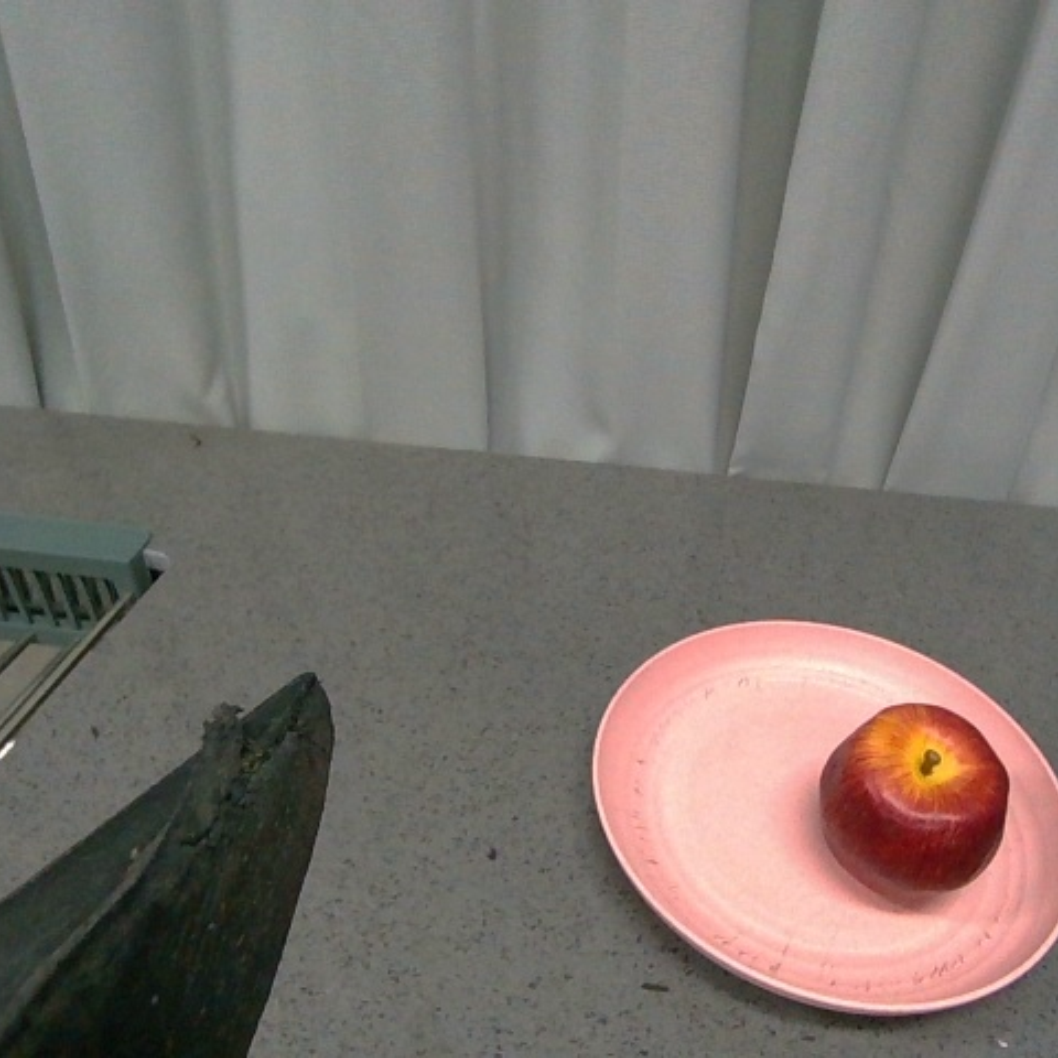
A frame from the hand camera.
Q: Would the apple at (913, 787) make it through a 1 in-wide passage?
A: nope
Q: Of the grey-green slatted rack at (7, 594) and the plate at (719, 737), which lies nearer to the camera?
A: plate
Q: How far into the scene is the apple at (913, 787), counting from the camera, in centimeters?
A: 36
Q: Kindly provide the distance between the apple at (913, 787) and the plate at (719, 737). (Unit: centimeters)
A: 13
